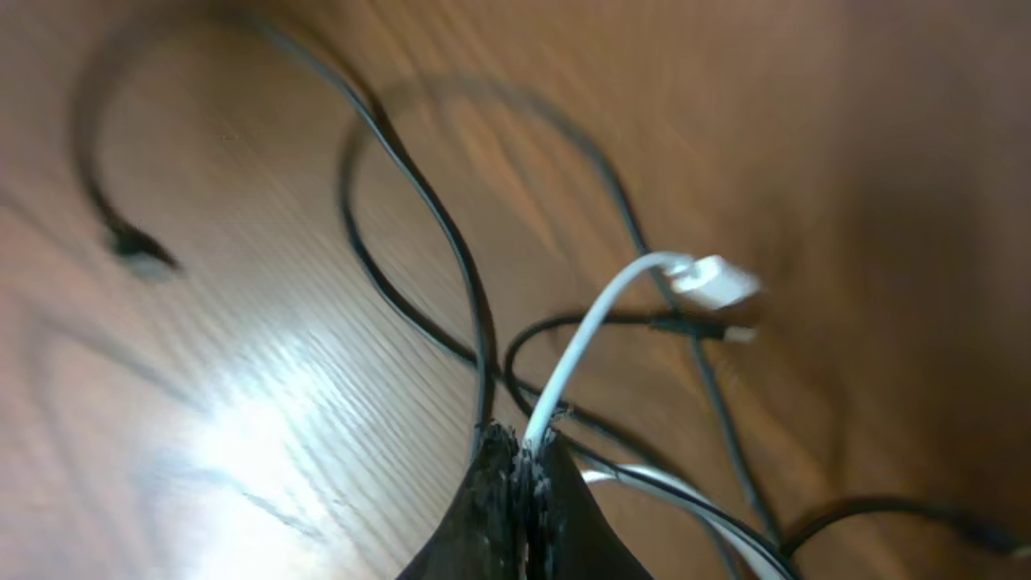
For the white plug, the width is 3cm.
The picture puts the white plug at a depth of 25cm.
